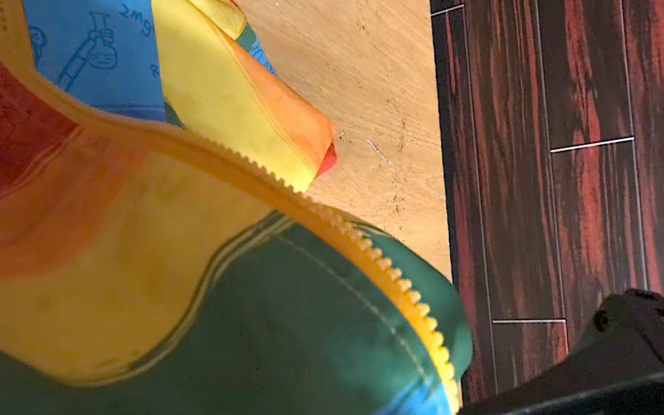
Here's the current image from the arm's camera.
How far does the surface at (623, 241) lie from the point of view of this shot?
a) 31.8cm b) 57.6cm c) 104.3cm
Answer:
b)
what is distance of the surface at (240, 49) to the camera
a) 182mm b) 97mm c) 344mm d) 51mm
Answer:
c)
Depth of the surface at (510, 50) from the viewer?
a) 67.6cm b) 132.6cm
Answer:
a)
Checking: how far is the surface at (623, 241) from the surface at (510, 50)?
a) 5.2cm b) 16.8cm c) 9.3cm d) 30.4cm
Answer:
d)
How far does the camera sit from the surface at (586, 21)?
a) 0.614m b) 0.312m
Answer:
a)
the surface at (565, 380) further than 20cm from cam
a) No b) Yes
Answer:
a)
